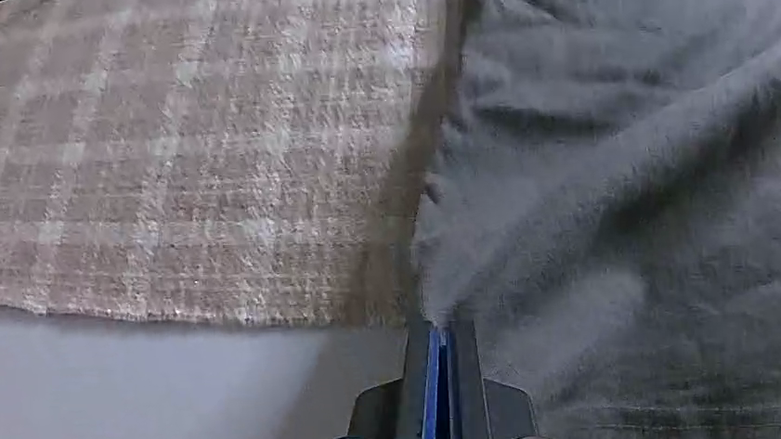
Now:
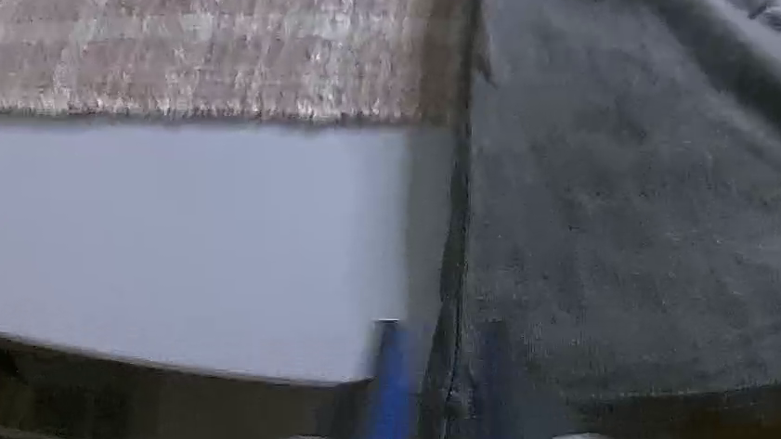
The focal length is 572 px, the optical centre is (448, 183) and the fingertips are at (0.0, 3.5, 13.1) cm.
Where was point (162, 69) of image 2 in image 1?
[232, 277]
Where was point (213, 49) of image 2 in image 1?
[279, 257]
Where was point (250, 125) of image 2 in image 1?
[323, 331]
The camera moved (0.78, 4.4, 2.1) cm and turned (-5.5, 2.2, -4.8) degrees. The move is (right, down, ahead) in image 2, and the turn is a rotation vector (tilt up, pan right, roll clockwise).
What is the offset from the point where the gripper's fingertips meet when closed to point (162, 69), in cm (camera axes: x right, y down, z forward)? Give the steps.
In image 1: (232, 277)
Lens distortion: too large to triangulate
Depth ≈ 16.2 cm
Right of the camera ≈ -9.1 cm
Down from the camera ≈ -3.6 cm
From the fingertips = (right, down, depth) − fingertips = (-9.1, -3.6, 16.2) − (0.0, 3.5, 13.1) = (-9.1, -7.1, 3.1) cm
Between the fingers? no
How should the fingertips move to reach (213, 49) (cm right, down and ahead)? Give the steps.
In image 1: (279, 257)
Lens distortion: too large to triangulate
Depth ≈ 16.5 cm
Right of the camera ≈ -7.4 cm
Down from the camera ≈ -4.2 cm
From the fingertips = (right, down, depth) − fingertips = (-7.4, -4.2, 16.5) − (0.0, 3.5, 13.1) = (-7.4, -7.7, 3.4) cm
Between the fingers? no
